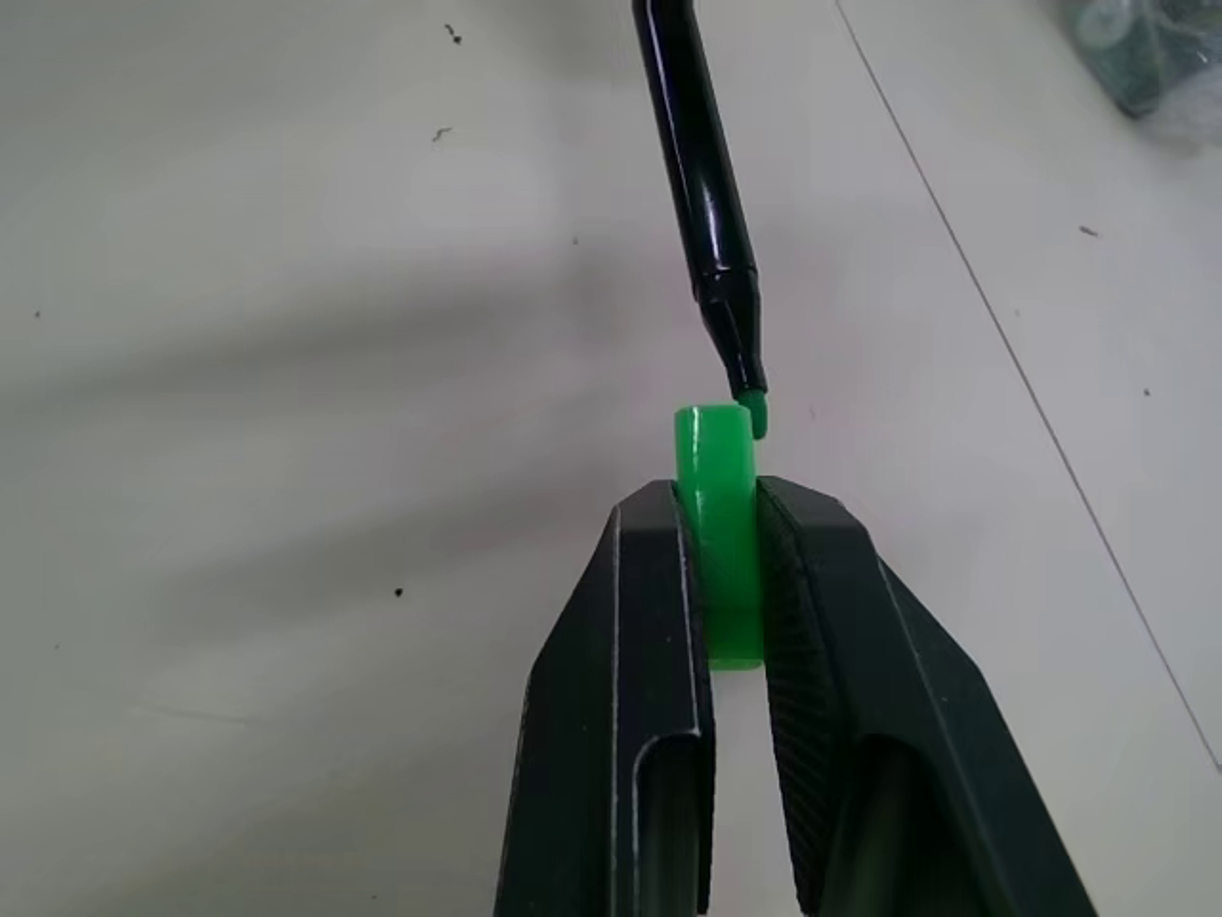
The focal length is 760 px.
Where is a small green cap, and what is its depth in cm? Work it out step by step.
Position in the image: (716, 511)
Edge pixels: (712, 405), (725, 670)
Span in pixels = √((725 - 712)² + (670 - 405)²) = 265 px
True span ≈ 3.4 cm
Distance from the camera = focal length · true span / span in pixels = 760 · 3.4 / 265 = 9.8 cm
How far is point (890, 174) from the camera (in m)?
0.263
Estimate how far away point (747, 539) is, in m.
0.092
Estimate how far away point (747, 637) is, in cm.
8.8
